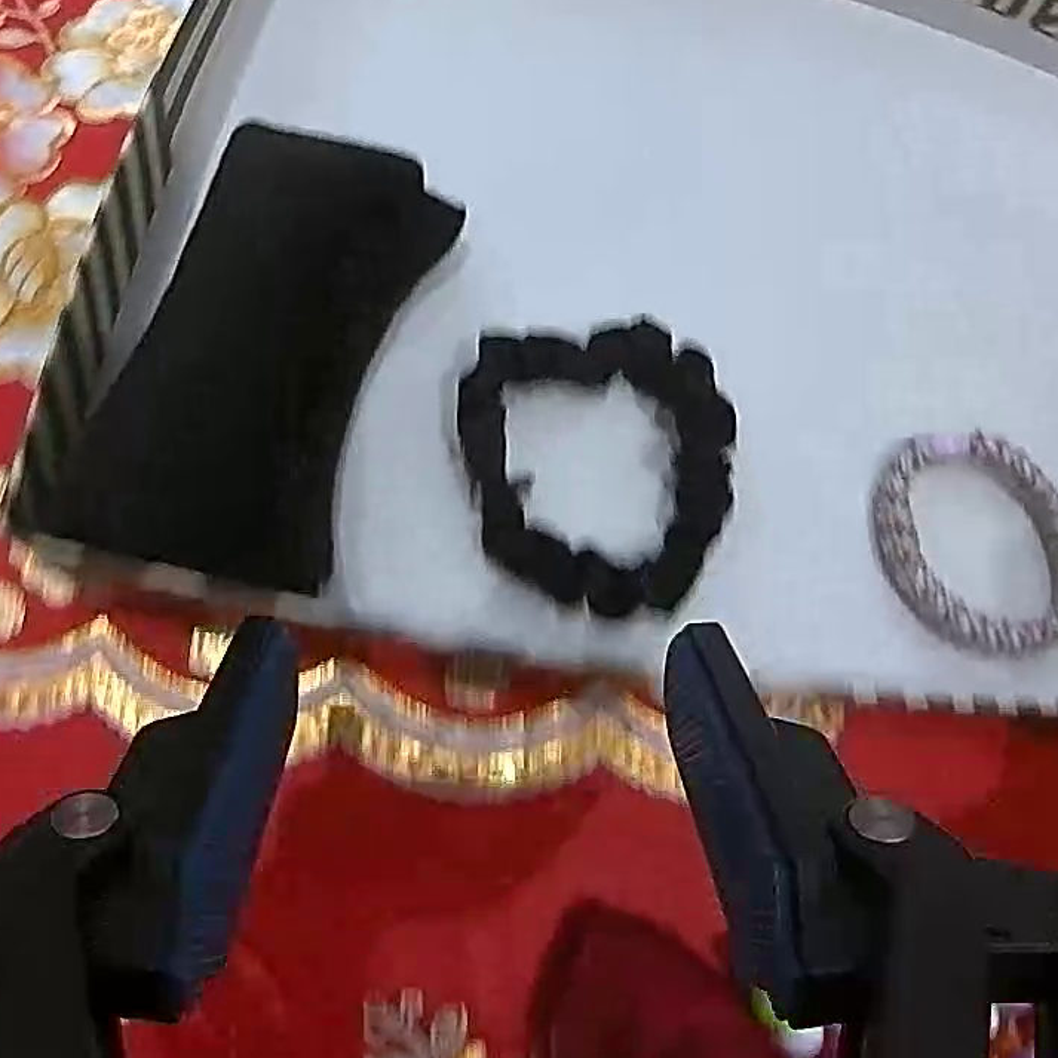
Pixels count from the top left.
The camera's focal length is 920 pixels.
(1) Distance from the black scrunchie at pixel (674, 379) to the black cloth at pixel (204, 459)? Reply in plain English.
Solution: Between the black cloth at pixel (204, 459) and the black scrunchie at pixel (674, 379), the distance is 3.9 inches.
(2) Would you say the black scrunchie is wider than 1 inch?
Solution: Yes
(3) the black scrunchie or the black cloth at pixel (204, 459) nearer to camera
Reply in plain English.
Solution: In the comparison between the black scrunchie and the black cloth at pixel (204, 459), the closer to the camera is the black cloth.
